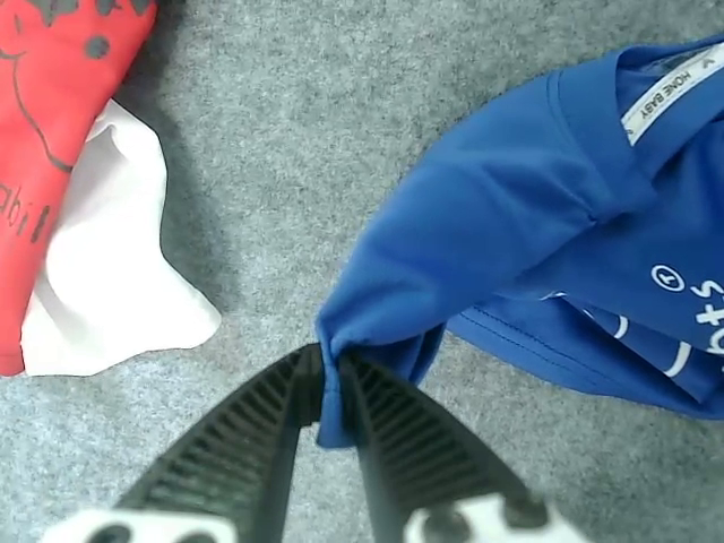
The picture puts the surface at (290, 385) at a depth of 11.3 cm.
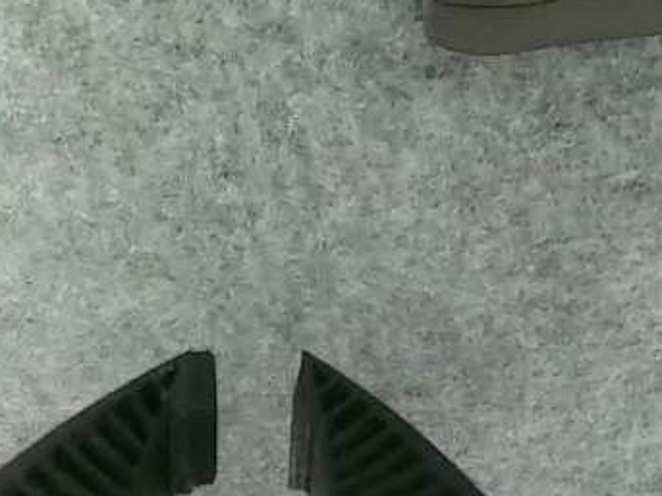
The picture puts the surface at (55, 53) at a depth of 20.5 cm.
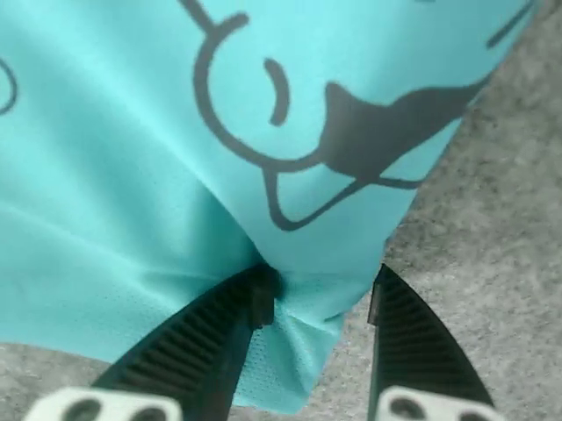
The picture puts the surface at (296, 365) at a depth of 13.7 cm.
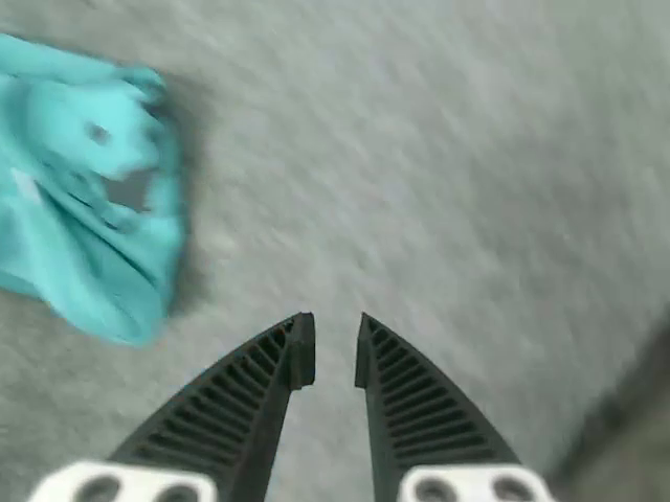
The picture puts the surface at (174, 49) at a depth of 24.4 cm.
